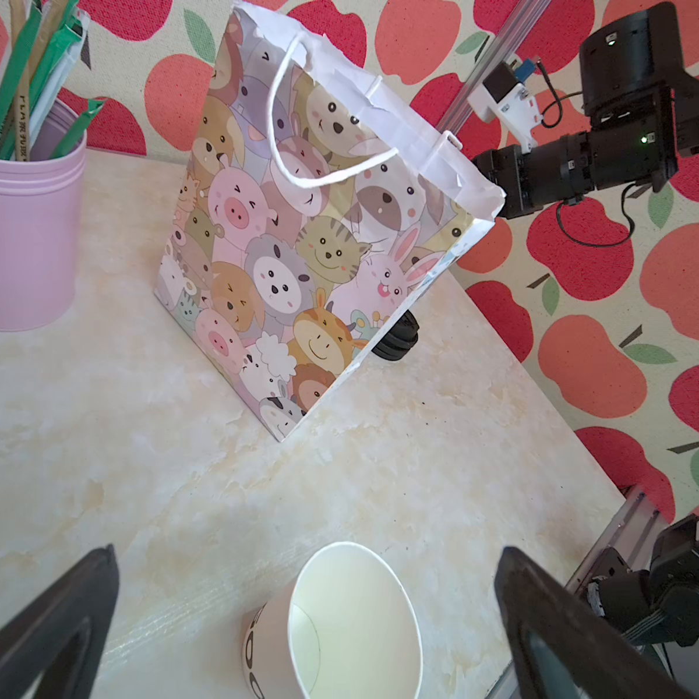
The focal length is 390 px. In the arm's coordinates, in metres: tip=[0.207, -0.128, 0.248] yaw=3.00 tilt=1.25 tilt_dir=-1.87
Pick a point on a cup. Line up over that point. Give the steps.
Cup: pixel (331, 642)
Spot straight below the gripper: (143, 672)
Error right in the image ≈ 0.139 m
Error up in the image ≈ 0.021 m
Image right, in the arm's axes = (cos(yaw), sin(yaw)) = (cos(3.00), sin(3.00)) = (-0.990, 0.141)
Image up, in the arm's axes = (-sin(yaw), cos(yaw)) = (-0.141, -0.990)
Move = error right · image right + error up · image up = 0.139 · (-0.990, 0.141) + 0.021 · (-0.141, -0.990) = (-0.141, -0.001) m
Goal = tip + move = (0.207, -0.128) + (-0.141, -0.001) = (0.066, -0.129) m
Distance to move = √((-0.141)² + (-0.001)²) = 0.141 m
Lined up to begin with (within 0.02 m)? 0.141 ≥ 0.02, so no
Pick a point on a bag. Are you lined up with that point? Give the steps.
Bag: pixel (334, 202)
Spot straight below the gripper: (143, 672)
Error right in the image ≈ 0.037 m
Error up in the image ≈ 0.223 m
Image right, in the arm's axes = (cos(yaw), sin(yaw)) = (cos(3.00), sin(3.00)) = (-0.990, 0.141)
Image up, in the arm's axes = (-sin(yaw), cos(yaw)) = (-0.141, -0.990)
Move = error right · image right + error up · image up = 0.037 · (-0.990, 0.141) + 0.223 · (-0.141, -0.990) = (-0.068, -0.216) m
Goal = tip + move = (0.207, -0.128) + (-0.068, -0.216) = (0.139, -0.344) m
Distance to move = √((-0.068)² + (-0.216)²) = 0.226 m
Lined up (within 0.02 m)? 0.226 ≥ 0.02, so no
